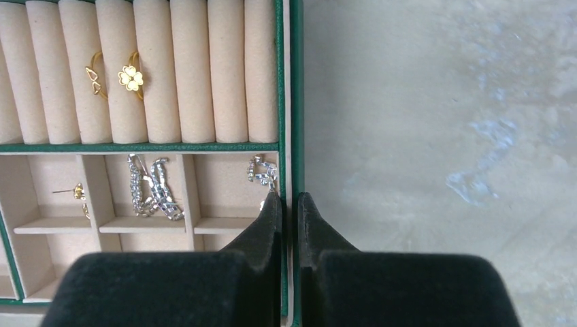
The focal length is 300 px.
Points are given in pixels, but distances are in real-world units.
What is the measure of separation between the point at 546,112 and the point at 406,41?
10.1cm

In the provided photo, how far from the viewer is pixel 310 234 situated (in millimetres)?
90

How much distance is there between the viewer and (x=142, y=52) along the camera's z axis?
13.9cm

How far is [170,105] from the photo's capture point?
0.475 ft

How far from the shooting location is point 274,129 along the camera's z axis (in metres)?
0.145

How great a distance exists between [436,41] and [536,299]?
20.1cm

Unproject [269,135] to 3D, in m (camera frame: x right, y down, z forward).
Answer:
(-0.012, -0.016, 0.145)

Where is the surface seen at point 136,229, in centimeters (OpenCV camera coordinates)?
(-8.9, 3.4, 16.6)

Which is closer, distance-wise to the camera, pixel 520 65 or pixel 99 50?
pixel 99 50

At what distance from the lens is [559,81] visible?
18.0 centimetres

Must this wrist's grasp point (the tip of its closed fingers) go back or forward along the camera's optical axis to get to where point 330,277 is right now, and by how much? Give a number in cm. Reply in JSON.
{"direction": "back", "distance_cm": 11.7}

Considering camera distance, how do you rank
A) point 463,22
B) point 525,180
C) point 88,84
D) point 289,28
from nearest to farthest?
1. point 289,28
2. point 88,84
3. point 463,22
4. point 525,180

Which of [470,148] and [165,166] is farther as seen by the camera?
[470,148]

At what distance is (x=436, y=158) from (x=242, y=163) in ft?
0.416

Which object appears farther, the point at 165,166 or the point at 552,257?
the point at 552,257

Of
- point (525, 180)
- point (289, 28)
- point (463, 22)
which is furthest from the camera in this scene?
point (525, 180)

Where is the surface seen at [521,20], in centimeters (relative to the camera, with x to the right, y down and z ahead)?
(13.4, -8.7, 17.3)

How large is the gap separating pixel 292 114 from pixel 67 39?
4.59 inches

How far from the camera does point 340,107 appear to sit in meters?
0.189

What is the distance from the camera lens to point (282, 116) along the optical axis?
0.130 meters

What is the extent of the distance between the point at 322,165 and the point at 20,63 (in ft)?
0.562

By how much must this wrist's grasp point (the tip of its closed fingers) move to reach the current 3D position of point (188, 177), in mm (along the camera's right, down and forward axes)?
(-56, -10, 10)

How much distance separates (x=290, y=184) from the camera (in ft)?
0.435

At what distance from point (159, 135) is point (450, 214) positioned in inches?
7.52

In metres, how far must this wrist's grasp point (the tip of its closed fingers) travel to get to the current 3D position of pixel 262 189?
0.025

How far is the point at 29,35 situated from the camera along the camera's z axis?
144 millimetres

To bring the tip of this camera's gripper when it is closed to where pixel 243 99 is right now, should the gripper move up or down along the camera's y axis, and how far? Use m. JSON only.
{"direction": "up", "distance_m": 0.049}
